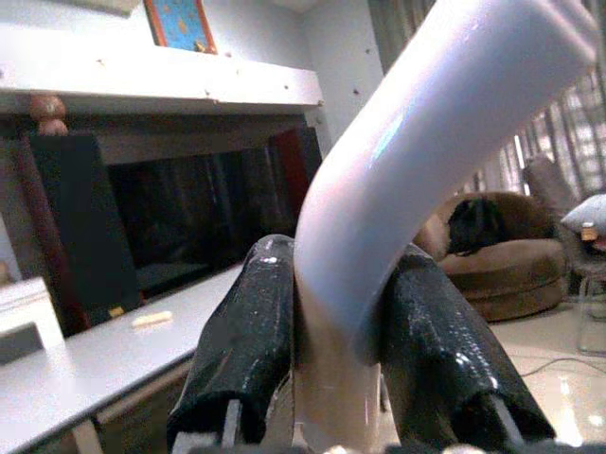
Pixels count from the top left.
- camera to the spot at x=325, y=251 distance pls
I need it in centimeters.
- 6.6 centimeters or so.
- How far is it from the spot at x=347, y=183 over to the spot at x=357, y=185? I need it in centimeters.
- It comes to 0.2 centimeters.
- Length of the straight line joining the spot at x=507, y=120 and the spot at x=374, y=353? I need it in centimeters.
- The distance is about 4.8 centimeters.
- What's the depth to the spot at x=357, y=185? I need it in centimeters.
- The depth is 6.3 centimeters.
- Could you tell me how far apart the spot at x=421, y=203 and the spot at x=325, y=251 really are? I need it in centimeters.
- Somewhere around 1.8 centimeters.
- Tell me how far into the scene the spot at x=507, y=120 sits, measured from the camera. I need it in centimeters.
- The spot at x=507, y=120 sits about 6.1 centimeters away.
- Please tell me the depth of the spot at x=347, y=183 as seen from the camera. I need it in centimeters.
- Estimated at 6.4 centimeters.
